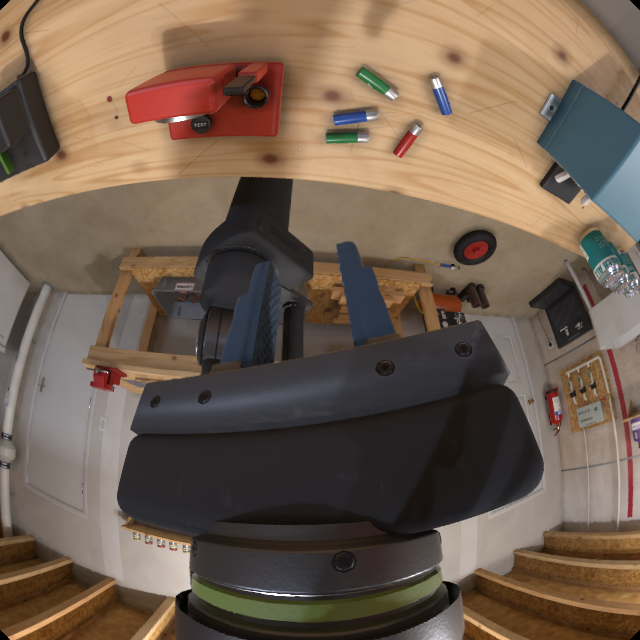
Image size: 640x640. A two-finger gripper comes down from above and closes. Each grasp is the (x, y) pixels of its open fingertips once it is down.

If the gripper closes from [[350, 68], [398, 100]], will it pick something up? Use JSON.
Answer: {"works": true}

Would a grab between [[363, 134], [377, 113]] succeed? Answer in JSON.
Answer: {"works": false, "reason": "misses"}

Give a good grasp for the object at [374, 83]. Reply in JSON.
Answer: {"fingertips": [[366, 94], [387, 71]]}

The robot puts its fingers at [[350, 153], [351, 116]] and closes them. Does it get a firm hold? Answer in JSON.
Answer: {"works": false, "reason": "blocked"}

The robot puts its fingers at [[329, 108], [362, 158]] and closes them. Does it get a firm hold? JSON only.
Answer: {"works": false, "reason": "blocked"}

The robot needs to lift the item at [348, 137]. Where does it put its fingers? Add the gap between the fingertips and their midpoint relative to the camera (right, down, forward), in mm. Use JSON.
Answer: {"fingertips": [[321, 139], [373, 133]], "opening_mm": 62, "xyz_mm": [32, -216, 262]}

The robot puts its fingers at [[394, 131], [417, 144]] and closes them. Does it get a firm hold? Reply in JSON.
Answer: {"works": true}

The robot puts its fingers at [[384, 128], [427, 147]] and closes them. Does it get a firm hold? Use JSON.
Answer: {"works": true}

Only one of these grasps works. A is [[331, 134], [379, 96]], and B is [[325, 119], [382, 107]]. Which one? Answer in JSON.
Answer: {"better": "B", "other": "slips"}

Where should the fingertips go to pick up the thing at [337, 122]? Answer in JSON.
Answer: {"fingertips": [[322, 119], [386, 113]]}

